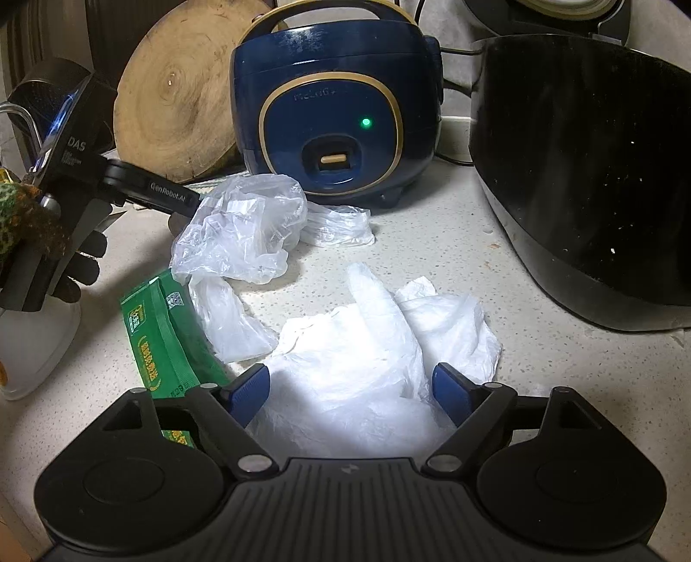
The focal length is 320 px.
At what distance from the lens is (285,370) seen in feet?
0.520

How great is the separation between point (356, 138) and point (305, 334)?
15.4 centimetres

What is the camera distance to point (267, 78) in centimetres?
21.1

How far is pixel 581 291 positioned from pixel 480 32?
1.162 ft

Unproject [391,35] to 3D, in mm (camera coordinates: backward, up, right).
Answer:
(-198, 204, 33)

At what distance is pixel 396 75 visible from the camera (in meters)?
0.213

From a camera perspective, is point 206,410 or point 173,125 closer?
point 206,410

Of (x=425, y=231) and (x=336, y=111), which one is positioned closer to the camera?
(x=336, y=111)

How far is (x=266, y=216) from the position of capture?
22.4cm

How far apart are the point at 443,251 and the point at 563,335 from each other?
0.378 ft

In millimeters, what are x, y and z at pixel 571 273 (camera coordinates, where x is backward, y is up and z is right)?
(-149, 10, 122)

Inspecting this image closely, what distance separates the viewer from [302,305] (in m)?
0.219

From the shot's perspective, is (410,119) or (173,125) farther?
(173,125)

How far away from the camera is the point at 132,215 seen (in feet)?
1.415

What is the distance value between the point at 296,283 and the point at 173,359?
0.108m

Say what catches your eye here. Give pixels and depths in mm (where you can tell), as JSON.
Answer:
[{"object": "worktop", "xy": [432, 260], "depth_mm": 241}, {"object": "glossy blue plastic cooker", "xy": [337, 108], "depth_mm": 214}, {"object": "white plastic bag", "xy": [367, 346], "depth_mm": 160}, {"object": "clear crumpled bag", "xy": [242, 229]}, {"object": "glossy green printed packet", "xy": [164, 337], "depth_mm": 175}, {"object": "rough-grained wooden board", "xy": [177, 104], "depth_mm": 389}]

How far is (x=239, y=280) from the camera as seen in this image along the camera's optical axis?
0.249 m

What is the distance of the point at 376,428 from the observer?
0.136 meters
